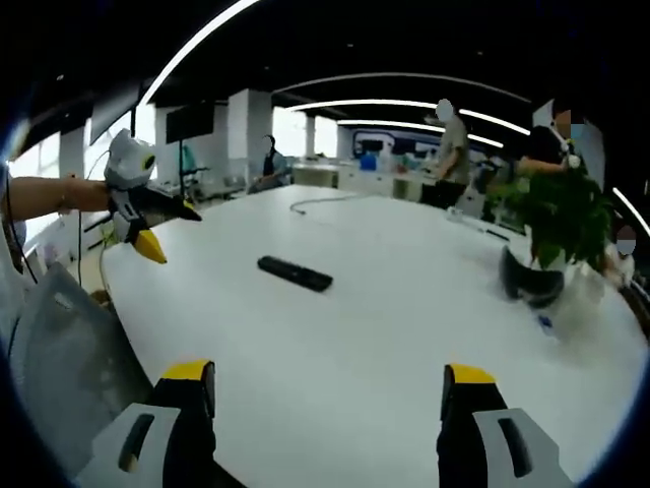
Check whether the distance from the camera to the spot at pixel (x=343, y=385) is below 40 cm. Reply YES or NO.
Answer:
YES
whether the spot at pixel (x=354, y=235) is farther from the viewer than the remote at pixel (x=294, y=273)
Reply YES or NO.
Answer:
YES
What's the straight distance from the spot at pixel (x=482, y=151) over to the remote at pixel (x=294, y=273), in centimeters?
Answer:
507.4
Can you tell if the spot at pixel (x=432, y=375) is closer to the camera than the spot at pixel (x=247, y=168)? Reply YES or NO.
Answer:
YES
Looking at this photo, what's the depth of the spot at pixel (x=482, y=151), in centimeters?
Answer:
326.0
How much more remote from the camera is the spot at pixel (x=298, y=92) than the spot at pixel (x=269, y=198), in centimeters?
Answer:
256.7
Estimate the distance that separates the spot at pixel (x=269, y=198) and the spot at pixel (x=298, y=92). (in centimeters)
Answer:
422.7
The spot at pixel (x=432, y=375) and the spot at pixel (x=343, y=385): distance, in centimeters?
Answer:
10.4
